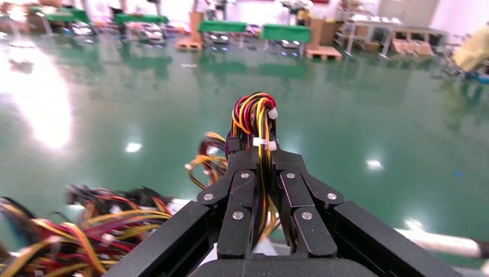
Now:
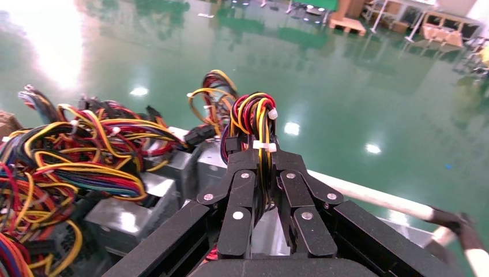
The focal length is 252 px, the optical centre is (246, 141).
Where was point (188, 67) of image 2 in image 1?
[178, 116]
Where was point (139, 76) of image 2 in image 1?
[131, 134]
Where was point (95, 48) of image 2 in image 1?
[85, 113]
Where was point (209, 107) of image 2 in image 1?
[210, 173]
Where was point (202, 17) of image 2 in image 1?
[185, 67]
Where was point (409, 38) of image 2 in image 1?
[383, 55]
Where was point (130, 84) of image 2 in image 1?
[123, 144]
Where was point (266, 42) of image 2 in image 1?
[249, 80]
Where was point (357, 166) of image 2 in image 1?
[364, 188]
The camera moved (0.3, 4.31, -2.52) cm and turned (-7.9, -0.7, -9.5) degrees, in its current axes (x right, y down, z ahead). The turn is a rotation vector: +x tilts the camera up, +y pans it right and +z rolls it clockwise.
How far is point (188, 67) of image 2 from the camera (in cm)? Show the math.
Match in image 1: (178, 116)
Lens distortion: small
Corrected for the turn = (178, 116) rotated by (7.9, 0.7, 9.5) degrees = (188, 69)
Parallax in y = 69 - 67 = 2 px, too small to triangulate
Depth ≈ 276.7 cm
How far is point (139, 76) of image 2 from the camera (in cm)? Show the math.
Match in image 1: (131, 134)
Lens distortion: small
Corrected for the turn = (131, 134) rotated by (7.9, 0.7, 9.5) degrees = (138, 80)
Parallax in y = 80 - 76 = 4 px, too small to triangulate
Depth ≈ 243.6 cm
